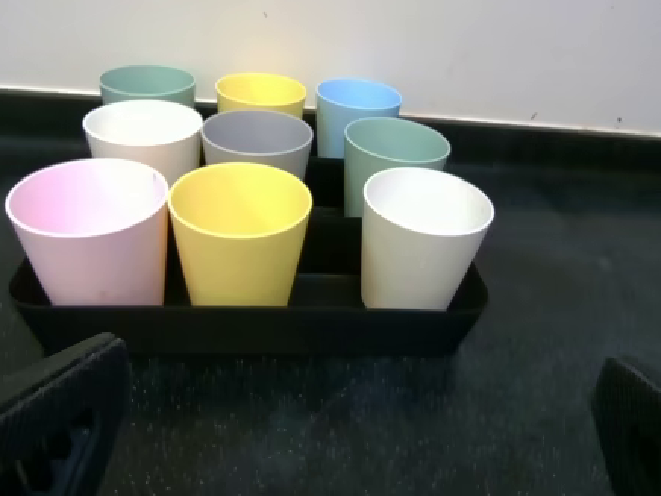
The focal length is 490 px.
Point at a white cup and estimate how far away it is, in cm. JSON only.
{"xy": [423, 235], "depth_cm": 24.8}
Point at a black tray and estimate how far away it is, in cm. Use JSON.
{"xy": [243, 331], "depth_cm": 26.1}
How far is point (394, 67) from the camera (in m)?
0.468
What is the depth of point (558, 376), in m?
0.292
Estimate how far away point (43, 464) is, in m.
0.084
